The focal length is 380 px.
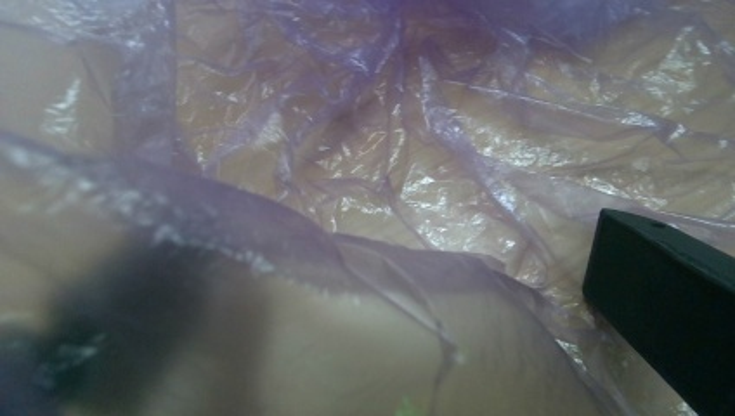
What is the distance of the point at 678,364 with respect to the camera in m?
0.061

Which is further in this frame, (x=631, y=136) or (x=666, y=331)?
(x=631, y=136)

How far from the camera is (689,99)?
104 millimetres

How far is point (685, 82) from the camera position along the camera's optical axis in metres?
0.125

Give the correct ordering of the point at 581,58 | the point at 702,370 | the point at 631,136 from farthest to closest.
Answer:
the point at 581,58 > the point at 631,136 > the point at 702,370

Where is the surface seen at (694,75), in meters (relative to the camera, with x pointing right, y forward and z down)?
(0.113, 0.130, -0.046)

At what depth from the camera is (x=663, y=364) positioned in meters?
0.063

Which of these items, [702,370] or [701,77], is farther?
[701,77]

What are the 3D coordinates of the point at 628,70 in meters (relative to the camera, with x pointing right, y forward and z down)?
(0.082, 0.117, -0.043)

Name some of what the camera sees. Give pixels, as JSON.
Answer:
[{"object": "purple film", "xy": [373, 174]}]

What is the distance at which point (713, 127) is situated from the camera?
9.5cm

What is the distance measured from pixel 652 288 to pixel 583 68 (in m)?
0.085

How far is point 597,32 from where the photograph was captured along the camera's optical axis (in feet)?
0.409

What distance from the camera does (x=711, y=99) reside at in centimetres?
10.2

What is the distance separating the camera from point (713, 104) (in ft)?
0.328

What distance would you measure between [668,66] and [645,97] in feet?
0.119

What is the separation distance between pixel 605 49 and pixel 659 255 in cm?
9.0

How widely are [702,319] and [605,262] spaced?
19 mm
